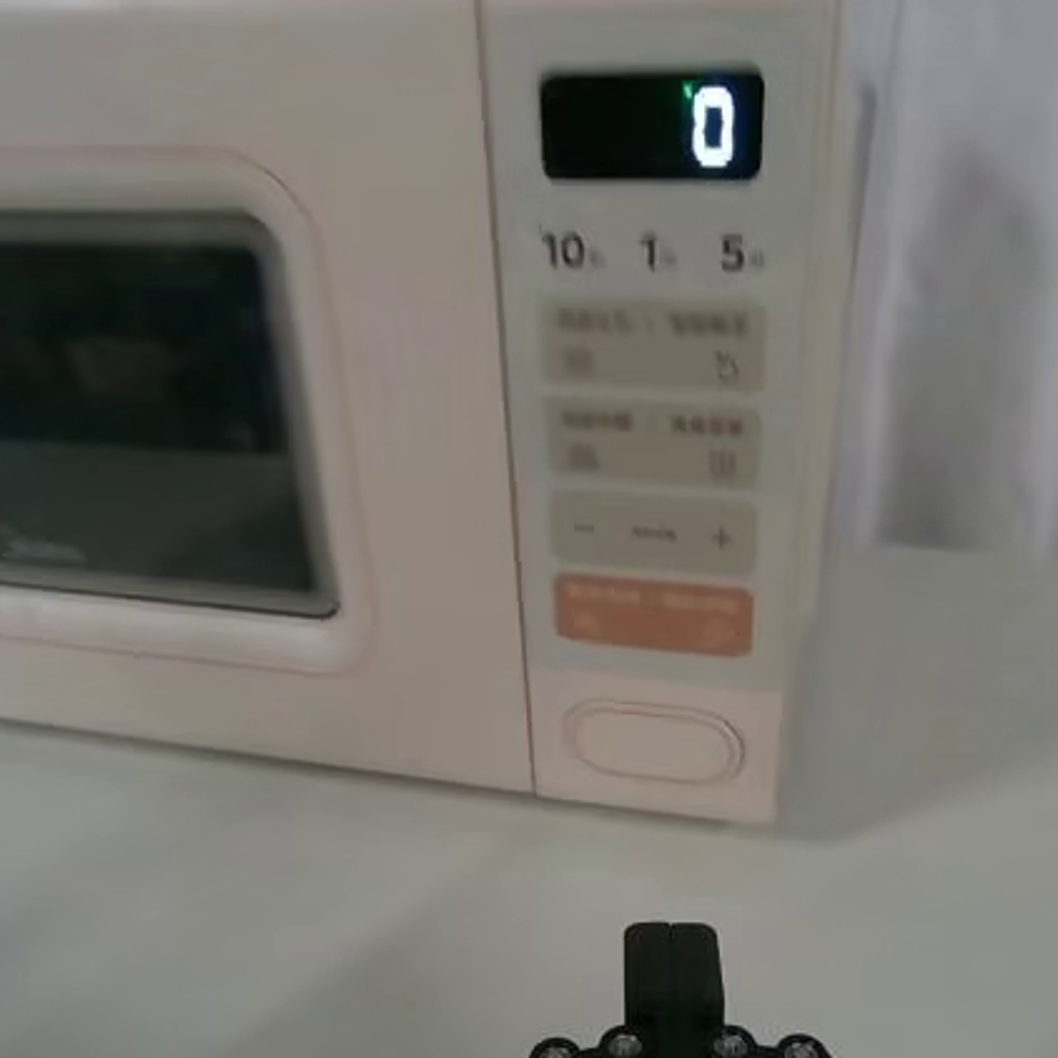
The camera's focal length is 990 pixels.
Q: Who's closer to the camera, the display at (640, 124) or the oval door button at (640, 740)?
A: The display
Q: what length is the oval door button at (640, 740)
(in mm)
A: ~56 mm
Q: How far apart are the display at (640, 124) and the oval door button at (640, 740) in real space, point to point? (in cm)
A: ~17.8 cm
